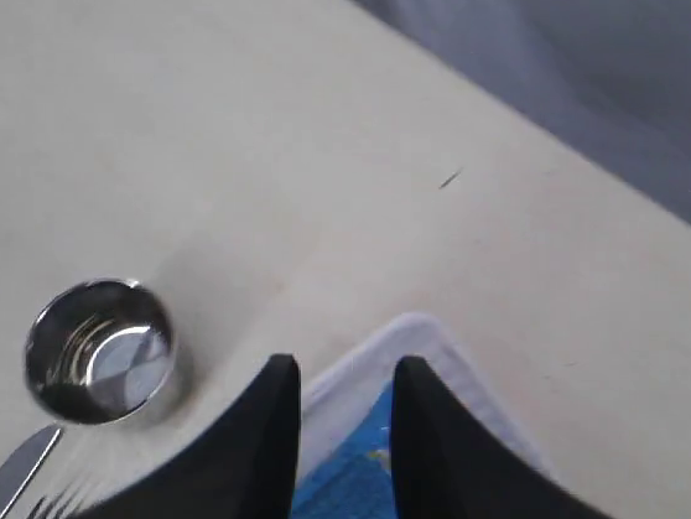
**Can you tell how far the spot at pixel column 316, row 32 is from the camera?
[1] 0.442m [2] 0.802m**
[1]

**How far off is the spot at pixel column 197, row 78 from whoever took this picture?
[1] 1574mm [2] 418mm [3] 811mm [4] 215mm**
[2]

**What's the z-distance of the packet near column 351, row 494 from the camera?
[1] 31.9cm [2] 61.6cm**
[1]

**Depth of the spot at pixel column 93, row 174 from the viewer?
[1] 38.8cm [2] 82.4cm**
[1]

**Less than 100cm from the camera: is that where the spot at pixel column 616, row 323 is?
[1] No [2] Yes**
[2]

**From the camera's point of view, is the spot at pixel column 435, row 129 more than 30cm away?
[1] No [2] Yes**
[2]

